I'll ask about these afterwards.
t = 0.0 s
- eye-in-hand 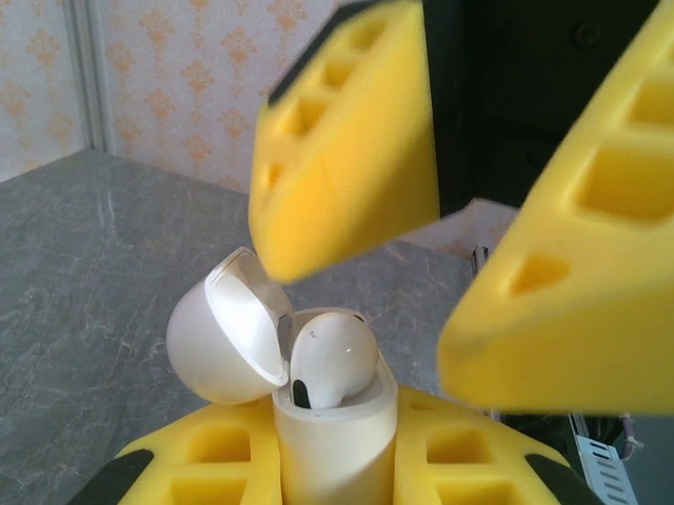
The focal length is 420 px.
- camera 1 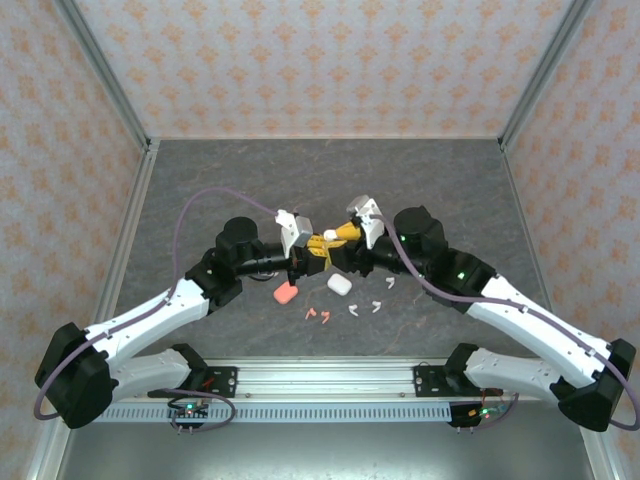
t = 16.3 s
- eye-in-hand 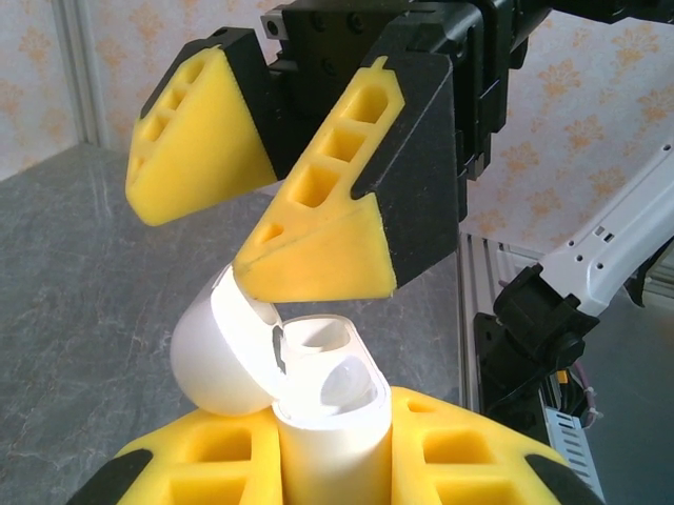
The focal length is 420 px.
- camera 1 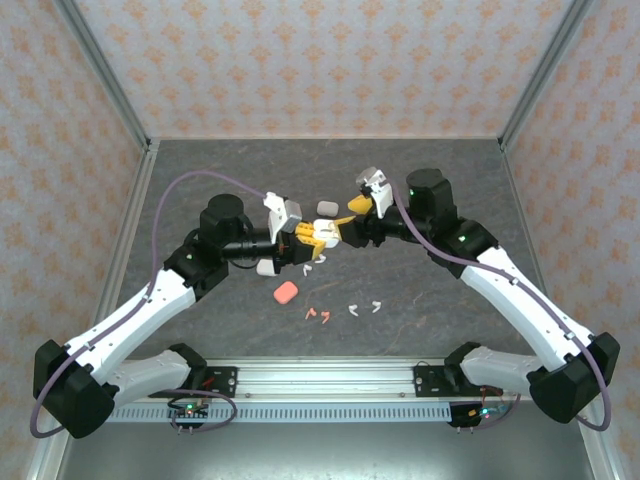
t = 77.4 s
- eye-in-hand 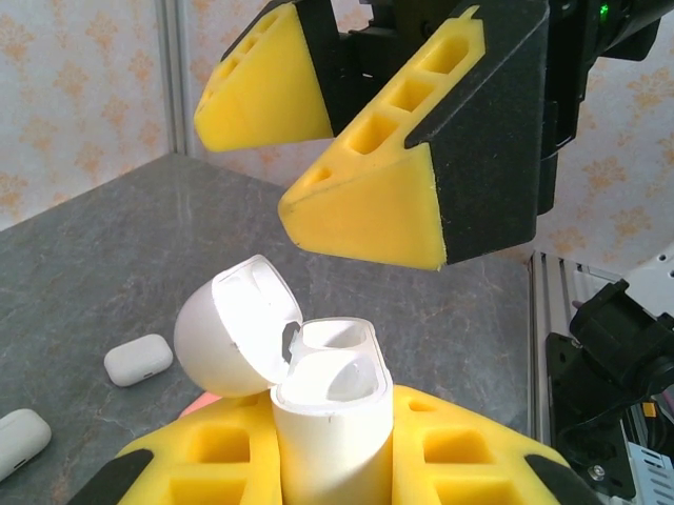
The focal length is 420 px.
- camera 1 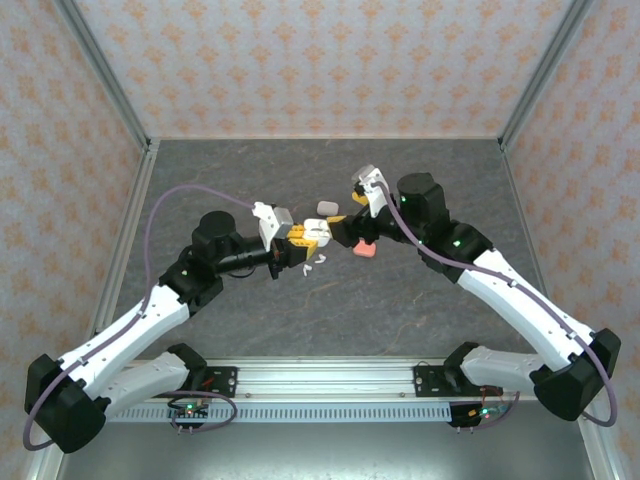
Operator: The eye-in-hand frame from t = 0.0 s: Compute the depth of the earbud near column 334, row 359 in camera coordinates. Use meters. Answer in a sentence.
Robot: The camera is separated from the earbud near column 334, row 359 by 0.068m.
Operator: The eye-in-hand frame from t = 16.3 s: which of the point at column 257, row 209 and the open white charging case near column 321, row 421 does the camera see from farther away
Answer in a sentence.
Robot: Checking the point at column 257, row 209 against the open white charging case near column 321, row 421, the farther from the camera turns out to be the point at column 257, row 209.
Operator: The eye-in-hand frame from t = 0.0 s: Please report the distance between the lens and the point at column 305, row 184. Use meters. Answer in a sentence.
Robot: From where the picture was taken, the point at column 305, row 184 is about 0.077m away.
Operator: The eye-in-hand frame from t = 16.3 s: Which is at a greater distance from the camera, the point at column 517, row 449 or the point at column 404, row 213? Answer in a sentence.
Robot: In terms of distance to the camera, between the point at column 517, row 449 and the point at column 404, row 213 the larger belongs to the point at column 404, row 213.
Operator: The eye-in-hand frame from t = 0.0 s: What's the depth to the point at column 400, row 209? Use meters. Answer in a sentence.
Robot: The distance from the camera to the point at column 400, row 209 is 0.103m.
